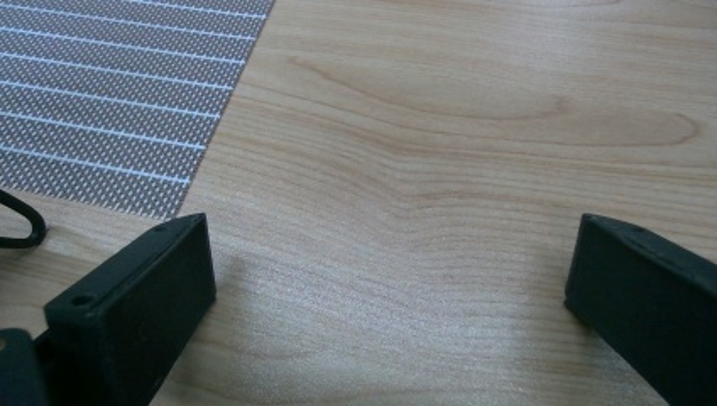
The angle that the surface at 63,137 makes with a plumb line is 89°.
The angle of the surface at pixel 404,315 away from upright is 90°.
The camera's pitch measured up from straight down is 25°.
